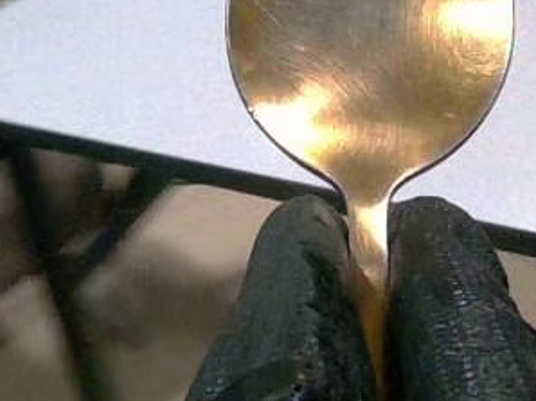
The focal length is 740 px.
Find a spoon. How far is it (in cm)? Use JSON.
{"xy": [369, 0], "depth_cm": 11.3}
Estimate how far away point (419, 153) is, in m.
0.110
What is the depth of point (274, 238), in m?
0.088
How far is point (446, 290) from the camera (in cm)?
7.4
